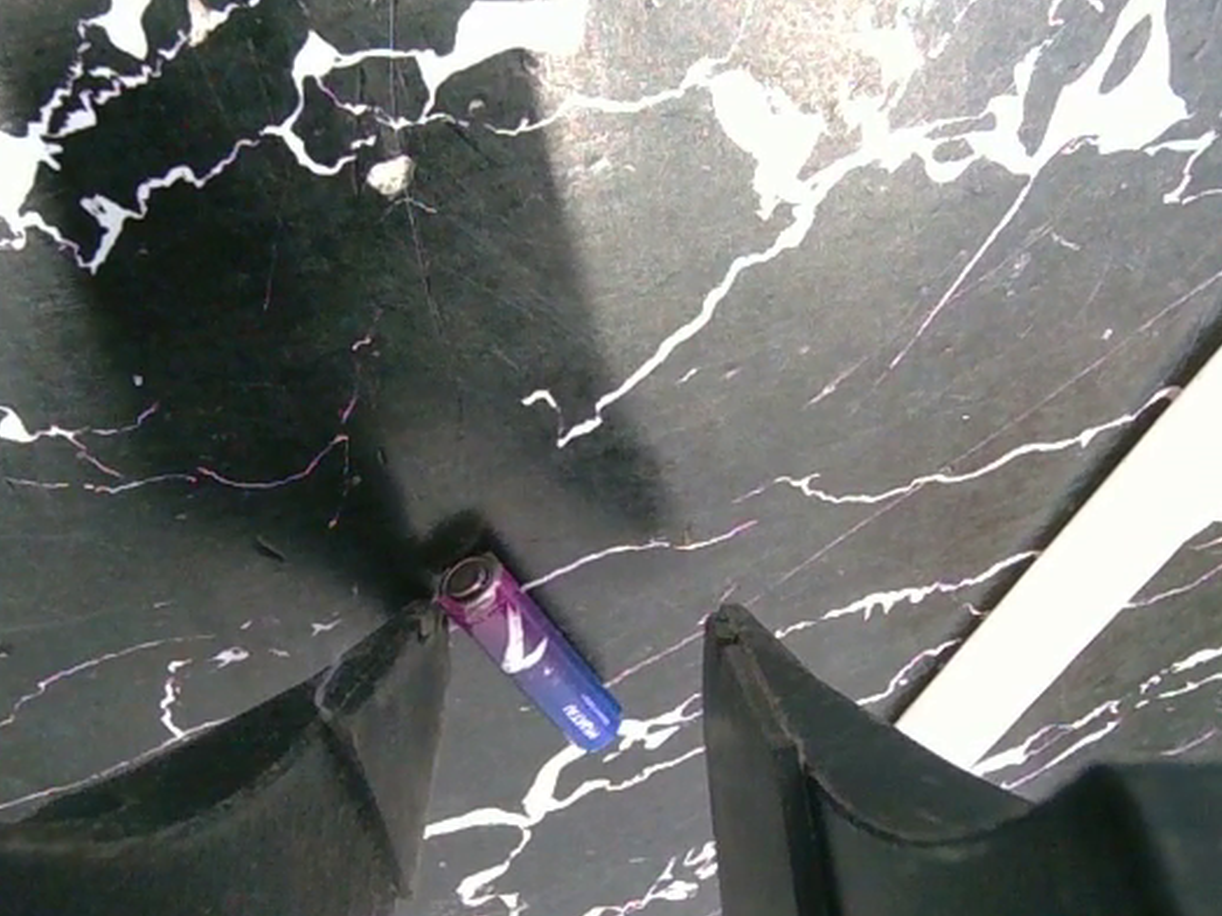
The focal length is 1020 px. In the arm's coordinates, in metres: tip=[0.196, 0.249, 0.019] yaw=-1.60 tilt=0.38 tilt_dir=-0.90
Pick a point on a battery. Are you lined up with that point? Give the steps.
Battery: pixel (491, 608)
Where the gripper would land: (553, 592)
Error right in the image: about -0.010 m
Error up in the image: about 0.004 m
Image right, in the arm's axes = (cos(yaw), sin(yaw)) = (cos(-1.60), sin(-1.60)) = (-0.029, -1.000)
Image up, in the arm's axes = (-sin(yaw), cos(yaw)) = (1.000, -0.029)
Move = error right * image right + error up * image up = -0.010 * (-0.029, -1.000) + 0.004 * (1.000, -0.029) = (0.004, 0.010) m
Goal = tip + move = (0.196, 0.249) + (0.004, 0.010) = (0.200, 0.259) m
Length of the move = sqrt(0.004^2 + 0.010^2) = 0.011 m
Lined up (within 0.02 m)? 0.011 < 0.02, so yes
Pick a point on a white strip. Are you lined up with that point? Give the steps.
White strip: pixel (1174, 487)
Where the gripper would land: (553, 592)
Error right in the image: about 0.118 m
Error up in the image: about -0.005 m, ignoring height (the point only appears above the landing spot because of the viewpoint)
Image right, in the arm's axes = (cos(yaw), sin(yaw)) = (cos(-1.60), sin(-1.60)) = (-0.029, -1.000)
Image up, in the arm's axes = (-sin(yaw), cos(yaw)) = (1.000, -0.029)
Move = error right * image right + error up * image up = 0.118 * (-0.029, -1.000) + (-0.005) * (1.000, -0.029) = (-0.008, -0.118) m
Goal = tip + move = (0.196, 0.249) + (-0.008, -0.118) = (0.188, 0.131) m
Length of the move = sqrt((-0.008)^2 + (-0.118)^2) = 0.118 m
Lined up (within 0.02 m)? 0.118 >= 0.02, so no
